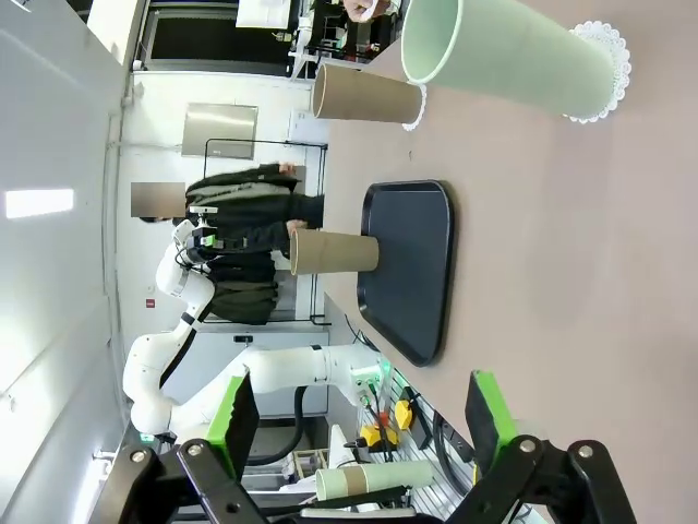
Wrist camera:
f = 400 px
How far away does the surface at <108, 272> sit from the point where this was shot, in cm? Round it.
Roughly 370cm.

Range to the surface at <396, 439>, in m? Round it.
The camera is 0.98m from the surface at <396, 439>.

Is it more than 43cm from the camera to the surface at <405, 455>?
yes

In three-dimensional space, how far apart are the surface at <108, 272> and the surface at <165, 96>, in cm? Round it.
I get 202cm.

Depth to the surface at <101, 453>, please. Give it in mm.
The surface at <101, 453> sits about 3128mm away.

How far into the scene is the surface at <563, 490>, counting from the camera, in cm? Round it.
I'd say 8cm.

